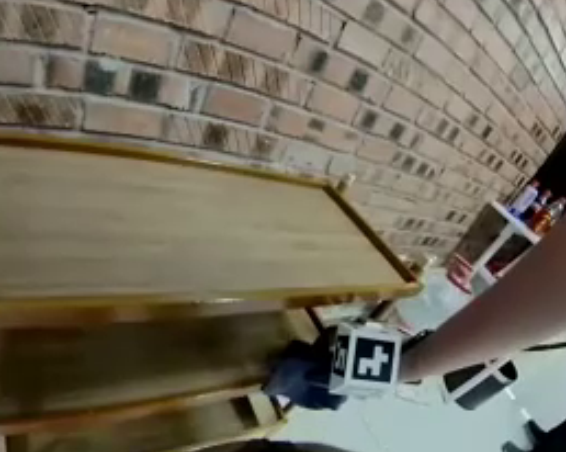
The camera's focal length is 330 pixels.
Point (x=422, y=86) sits 71 cm from the camera.
Point (x=71, y=330) and point (x=409, y=242) differ in depth, and the closer of them is point (x=71, y=330).
In the real scene, point (x=95, y=213) and point (x=514, y=437) are separated by 198 cm, point to point.
The estimated depth of point (x=95, y=213) from the camera is 33 cm.
Between point (x=437, y=314) and point (x=213, y=16), the one that comes first in depth is point (x=213, y=16).
The direct distance between point (x=422, y=86) and point (x=409, y=242) works out to 59 cm.
